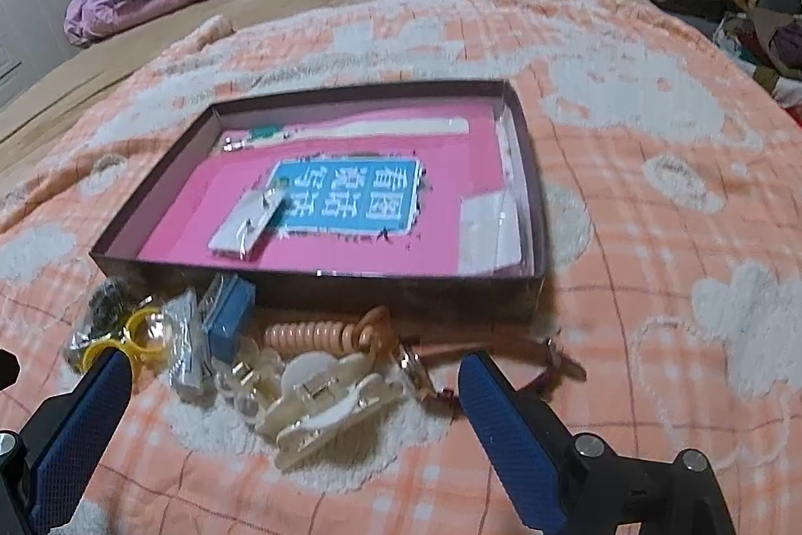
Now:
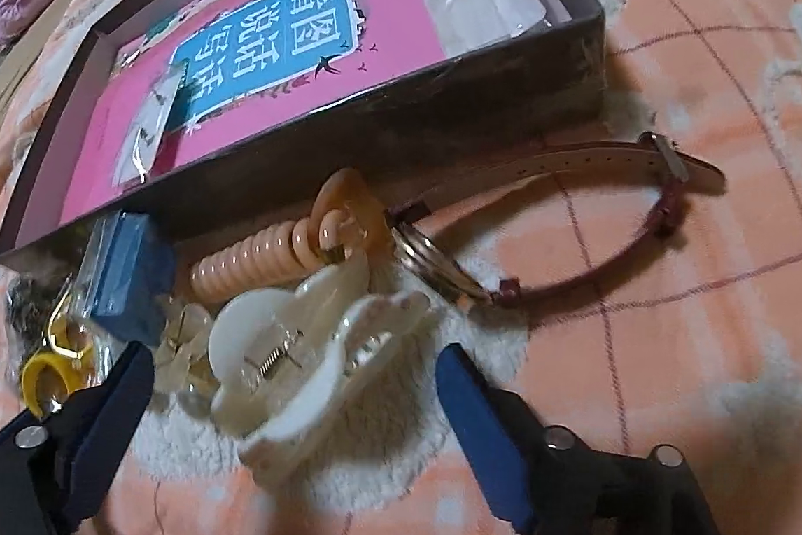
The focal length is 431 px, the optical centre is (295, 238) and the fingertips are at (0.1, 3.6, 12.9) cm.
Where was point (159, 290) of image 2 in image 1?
[243, 333]
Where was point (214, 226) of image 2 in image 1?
[282, 307]
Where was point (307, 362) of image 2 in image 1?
[337, 395]
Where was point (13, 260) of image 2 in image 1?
[110, 263]
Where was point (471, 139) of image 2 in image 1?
[455, 313]
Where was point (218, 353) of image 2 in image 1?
[287, 378]
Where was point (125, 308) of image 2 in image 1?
[231, 335]
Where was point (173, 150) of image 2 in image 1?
[264, 243]
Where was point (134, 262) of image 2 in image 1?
[242, 312]
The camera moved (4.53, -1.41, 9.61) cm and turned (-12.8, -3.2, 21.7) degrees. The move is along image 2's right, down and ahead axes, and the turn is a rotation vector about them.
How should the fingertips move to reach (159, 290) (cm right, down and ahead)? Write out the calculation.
Match in image 1: (243, 333)
Lens distortion: small
With the camera's turn undone = (243, 333) rotated by (12.8, 3.2, -21.7) degrees = (288, 245)
Parallax in x = 288 - 159 = 129 px
Pixels from centre = 288 - 295 = -7 px
Depth = (focal length * move right - pixels from centre * move ahead) / parallax = (431 * 4.53 - (-7) * 9.61) / 129 = (1952.43 - (-67.27)) / 129 = 2019.7 / 129 = 15.7 cm
Right of the camera ≈ -5.1 cm
Down from the camera ≈ 2.0 cm
Offset = (right, down, depth) - fingertips = (-5.1, 2.0, 15.7) - (0.1, 3.6, 12.9) = (-5.2, -1.6, 2.8) cm
Between the fingers? no
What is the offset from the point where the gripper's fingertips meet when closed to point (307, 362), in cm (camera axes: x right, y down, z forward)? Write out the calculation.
Match in image 1: (337, 395)
Lens distortion: too large to triangulate
Depth by eye ≈ 10.0 cm
Right of the camera = (x - centre x) * depth / focal length = (307 - 295) * 10.0 / 431 = 0.3 cm
Down from the camera = (y - centre y) * depth / focal length = (362 - 238) * 10.0 / 431 = 2.9 cm
Offset = (right, down, depth) - fingertips = (0.3, 2.9, 10.0) - (0.1, 3.6, 12.9) = (0.2, -0.7, -2.9) cm
Between the fingers? maybe
